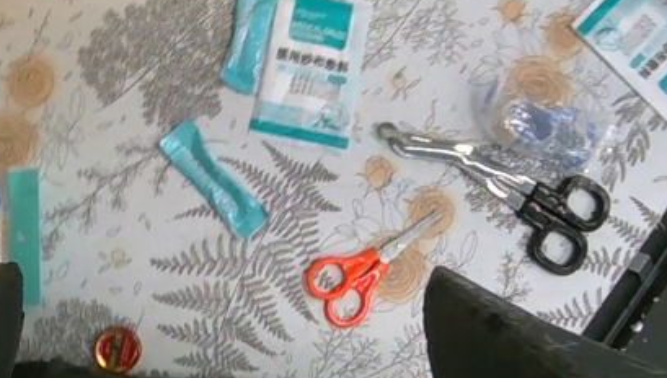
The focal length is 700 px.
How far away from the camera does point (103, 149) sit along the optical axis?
0.395m

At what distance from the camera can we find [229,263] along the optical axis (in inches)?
15.80

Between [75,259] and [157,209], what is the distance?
0.179 feet

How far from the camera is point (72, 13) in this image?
403 millimetres

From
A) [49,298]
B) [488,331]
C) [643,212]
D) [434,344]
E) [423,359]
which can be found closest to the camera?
[488,331]

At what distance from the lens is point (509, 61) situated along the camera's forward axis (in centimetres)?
46.0

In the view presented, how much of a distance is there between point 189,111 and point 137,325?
0.420 feet

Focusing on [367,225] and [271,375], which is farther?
[367,225]

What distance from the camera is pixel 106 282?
0.384 metres

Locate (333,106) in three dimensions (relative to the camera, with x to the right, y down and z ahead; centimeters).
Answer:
(-0.2, -4.9, 42.6)

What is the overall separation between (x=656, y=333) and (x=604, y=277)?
0.146ft

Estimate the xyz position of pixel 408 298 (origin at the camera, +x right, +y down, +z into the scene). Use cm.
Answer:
(4.2, 6.5, 42.2)

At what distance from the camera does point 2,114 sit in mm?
385

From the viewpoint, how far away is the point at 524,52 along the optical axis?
46.3 cm

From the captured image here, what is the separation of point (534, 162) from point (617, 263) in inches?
3.09

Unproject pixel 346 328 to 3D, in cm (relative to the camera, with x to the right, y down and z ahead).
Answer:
(0.6, 8.0, 41.0)

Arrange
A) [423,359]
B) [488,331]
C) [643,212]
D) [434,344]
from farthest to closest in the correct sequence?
[643,212]
[423,359]
[434,344]
[488,331]

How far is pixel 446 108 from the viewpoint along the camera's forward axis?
1.462ft

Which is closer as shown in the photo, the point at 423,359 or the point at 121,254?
the point at 121,254

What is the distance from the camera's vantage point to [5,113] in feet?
1.265

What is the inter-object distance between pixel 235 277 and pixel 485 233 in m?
0.152

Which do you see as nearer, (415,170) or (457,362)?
(457,362)

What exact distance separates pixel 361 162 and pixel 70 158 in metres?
0.172
